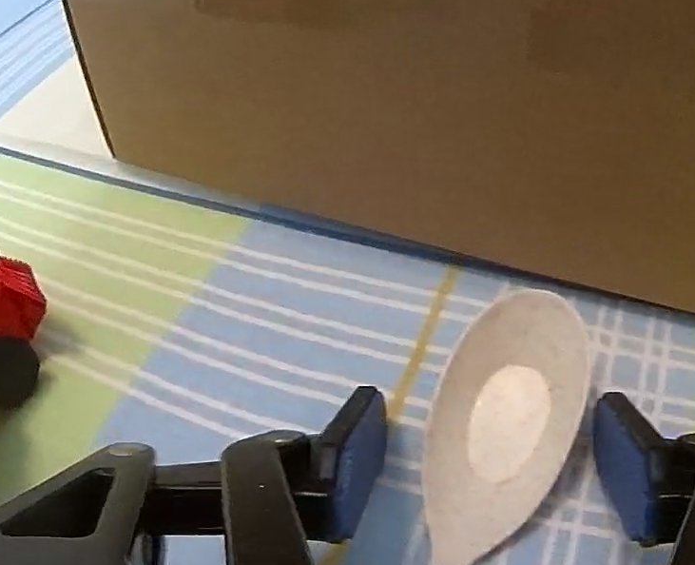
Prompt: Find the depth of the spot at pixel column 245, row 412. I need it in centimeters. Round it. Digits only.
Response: 18

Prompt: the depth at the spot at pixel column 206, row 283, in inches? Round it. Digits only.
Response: 8

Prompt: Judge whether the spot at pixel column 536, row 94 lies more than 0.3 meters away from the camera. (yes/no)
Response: no

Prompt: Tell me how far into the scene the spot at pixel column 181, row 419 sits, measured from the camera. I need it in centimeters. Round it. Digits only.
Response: 18

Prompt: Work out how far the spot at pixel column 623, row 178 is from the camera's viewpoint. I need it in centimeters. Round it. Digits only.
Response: 16

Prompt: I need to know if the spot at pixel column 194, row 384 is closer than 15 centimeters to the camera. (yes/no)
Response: no

